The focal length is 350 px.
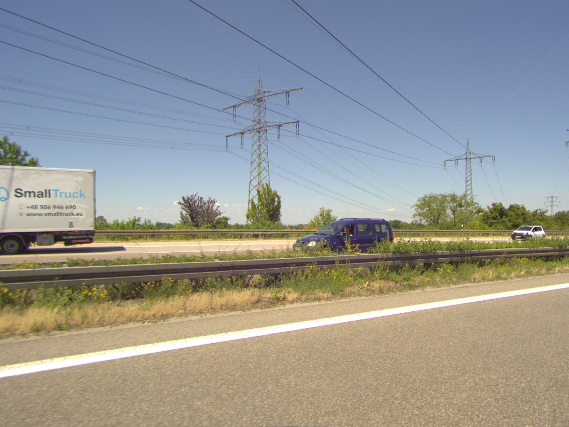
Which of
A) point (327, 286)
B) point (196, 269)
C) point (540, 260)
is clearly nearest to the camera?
point (196, 269)

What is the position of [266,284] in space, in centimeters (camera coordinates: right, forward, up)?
(-37, 723, -141)

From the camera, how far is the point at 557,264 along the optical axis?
457 inches

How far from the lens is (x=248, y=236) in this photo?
2617cm

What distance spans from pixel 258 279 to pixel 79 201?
11.1 meters

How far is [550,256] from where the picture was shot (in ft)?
42.3

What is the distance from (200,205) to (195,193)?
3.63ft

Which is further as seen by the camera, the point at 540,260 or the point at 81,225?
the point at 81,225

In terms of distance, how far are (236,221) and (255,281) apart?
23795 millimetres

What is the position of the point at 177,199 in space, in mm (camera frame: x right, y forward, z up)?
(-9386, 31229, 1162)

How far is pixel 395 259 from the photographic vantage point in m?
9.11

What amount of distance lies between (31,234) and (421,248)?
15733mm

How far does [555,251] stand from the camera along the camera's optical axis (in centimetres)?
1339

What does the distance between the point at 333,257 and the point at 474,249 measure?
5687mm

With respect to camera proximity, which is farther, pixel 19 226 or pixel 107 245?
pixel 107 245

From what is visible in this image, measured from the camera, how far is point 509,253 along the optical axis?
467 inches

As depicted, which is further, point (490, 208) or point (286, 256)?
point (490, 208)

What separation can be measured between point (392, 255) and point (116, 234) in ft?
43.4

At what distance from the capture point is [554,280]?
8537 millimetres

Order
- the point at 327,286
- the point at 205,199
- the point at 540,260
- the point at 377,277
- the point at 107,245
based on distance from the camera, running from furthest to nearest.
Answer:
the point at 205,199 → the point at 107,245 → the point at 540,260 → the point at 377,277 → the point at 327,286

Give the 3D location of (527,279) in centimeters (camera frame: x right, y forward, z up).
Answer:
(625, 879, -163)

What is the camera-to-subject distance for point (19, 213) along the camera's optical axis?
47.7 feet

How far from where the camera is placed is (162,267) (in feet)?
21.3
